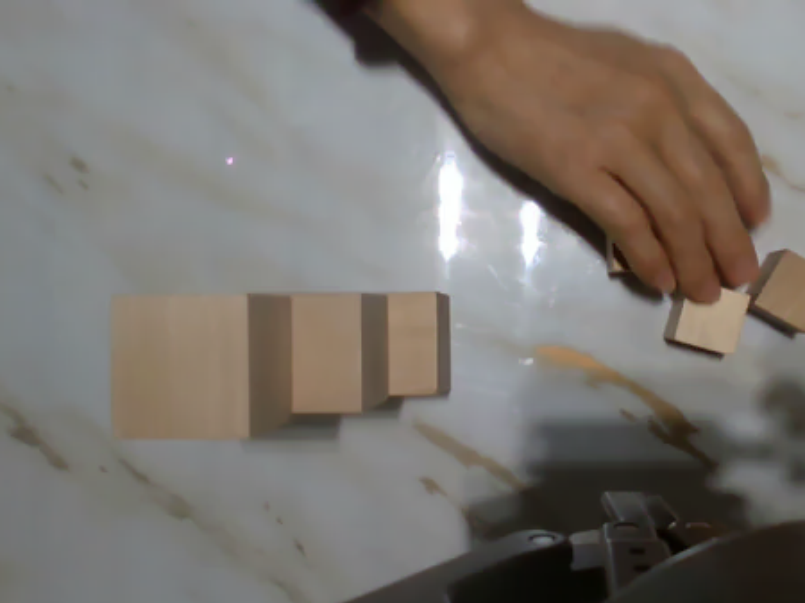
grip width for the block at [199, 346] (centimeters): 6
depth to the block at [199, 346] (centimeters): 27
